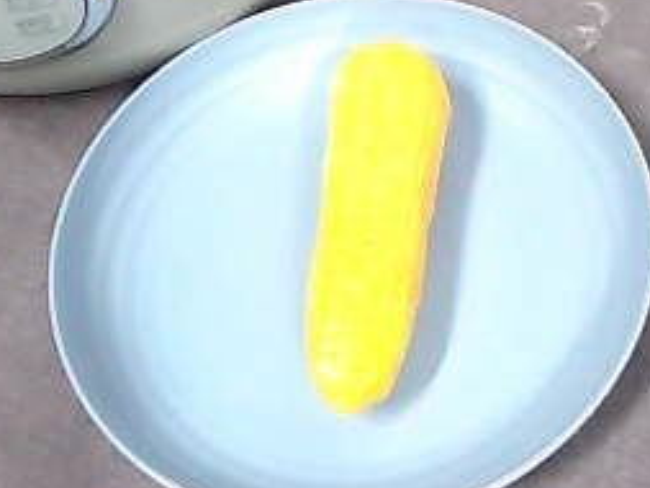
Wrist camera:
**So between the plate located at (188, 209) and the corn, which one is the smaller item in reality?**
the corn

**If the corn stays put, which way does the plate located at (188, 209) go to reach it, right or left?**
right

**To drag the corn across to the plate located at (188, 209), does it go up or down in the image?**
down

